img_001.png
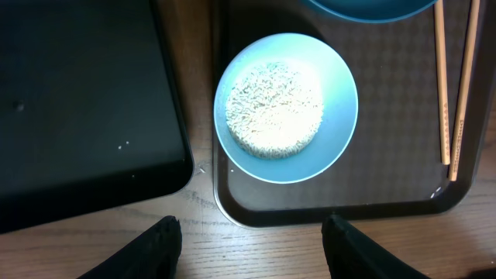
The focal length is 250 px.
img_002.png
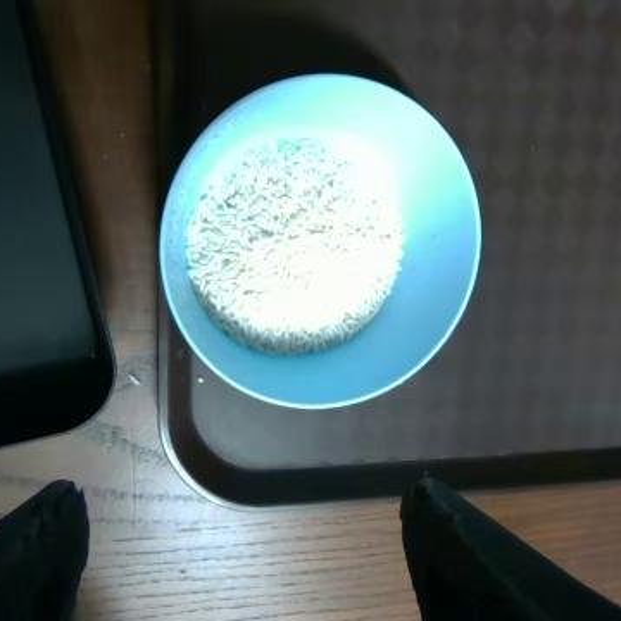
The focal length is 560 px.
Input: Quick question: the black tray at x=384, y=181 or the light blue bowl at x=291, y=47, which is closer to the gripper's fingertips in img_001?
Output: the light blue bowl
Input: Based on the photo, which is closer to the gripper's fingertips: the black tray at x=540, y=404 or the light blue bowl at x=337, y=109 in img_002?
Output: the light blue bowl
